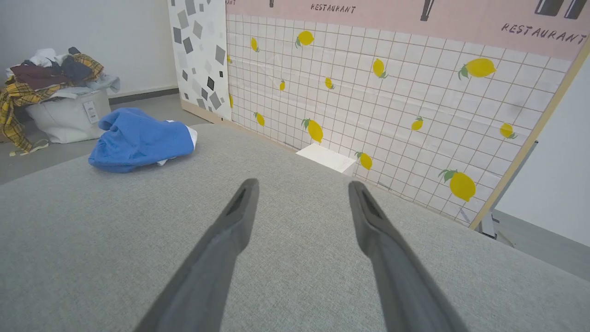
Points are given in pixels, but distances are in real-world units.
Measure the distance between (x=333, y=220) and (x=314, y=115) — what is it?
0.75m

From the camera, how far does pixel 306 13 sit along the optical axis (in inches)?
33.68

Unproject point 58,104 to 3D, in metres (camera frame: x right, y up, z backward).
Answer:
(-1.151, 0.295, -1.060)

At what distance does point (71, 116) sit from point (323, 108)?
126.7 cm

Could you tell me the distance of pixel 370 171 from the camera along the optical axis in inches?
37.05

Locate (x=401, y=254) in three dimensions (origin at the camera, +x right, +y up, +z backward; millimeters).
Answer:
(32, -27, -68)

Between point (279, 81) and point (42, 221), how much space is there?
932mm

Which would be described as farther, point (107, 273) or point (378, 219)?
point (107, 273)

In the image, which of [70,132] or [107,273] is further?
[70,132]

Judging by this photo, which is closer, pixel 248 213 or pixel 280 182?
pixel 248 213

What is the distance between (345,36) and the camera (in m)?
0.80

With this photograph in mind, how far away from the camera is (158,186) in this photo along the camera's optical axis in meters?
0.35

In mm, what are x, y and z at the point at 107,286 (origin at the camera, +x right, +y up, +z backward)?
(-187, -121, -221)

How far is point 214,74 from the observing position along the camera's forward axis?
129.6cm

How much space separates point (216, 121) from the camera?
1475mm

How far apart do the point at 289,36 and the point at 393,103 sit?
0.50 metres

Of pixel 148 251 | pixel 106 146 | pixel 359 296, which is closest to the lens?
pixel 359 296

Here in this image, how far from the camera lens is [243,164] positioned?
428mm

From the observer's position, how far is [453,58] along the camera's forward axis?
64.7cm

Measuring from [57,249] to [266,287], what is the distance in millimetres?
247

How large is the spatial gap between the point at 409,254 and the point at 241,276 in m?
0.21

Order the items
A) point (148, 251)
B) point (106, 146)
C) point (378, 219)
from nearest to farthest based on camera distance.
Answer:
point (378, 219) → point (148, 251) → point (106, 146)

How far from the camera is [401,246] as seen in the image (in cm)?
7.0
